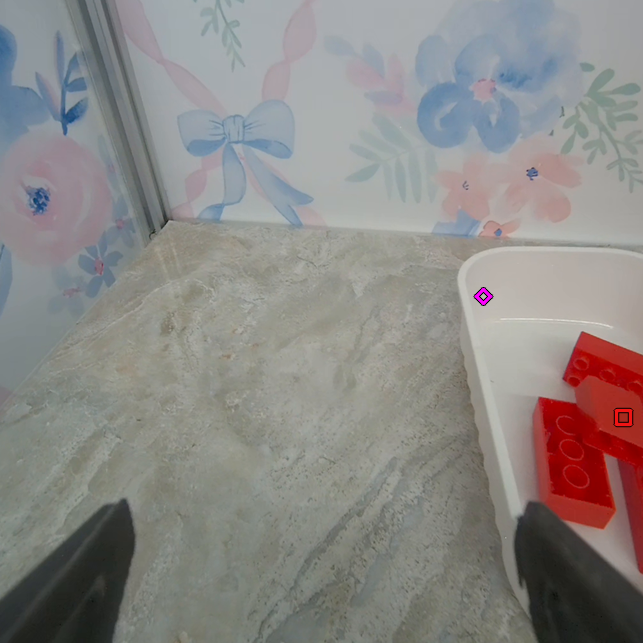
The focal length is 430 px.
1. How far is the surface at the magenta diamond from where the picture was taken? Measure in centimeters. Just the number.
35.4
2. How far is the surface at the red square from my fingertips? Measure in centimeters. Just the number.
23.4
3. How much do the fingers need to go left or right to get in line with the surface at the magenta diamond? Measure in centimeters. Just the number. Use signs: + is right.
13.7
